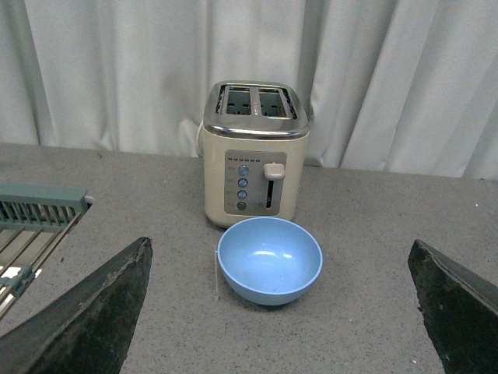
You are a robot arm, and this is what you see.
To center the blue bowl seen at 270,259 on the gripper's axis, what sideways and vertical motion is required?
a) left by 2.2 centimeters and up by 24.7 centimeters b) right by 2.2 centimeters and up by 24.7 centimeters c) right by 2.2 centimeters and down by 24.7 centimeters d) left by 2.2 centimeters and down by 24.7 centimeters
c
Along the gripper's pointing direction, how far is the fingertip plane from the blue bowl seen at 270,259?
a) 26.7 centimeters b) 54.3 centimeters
a
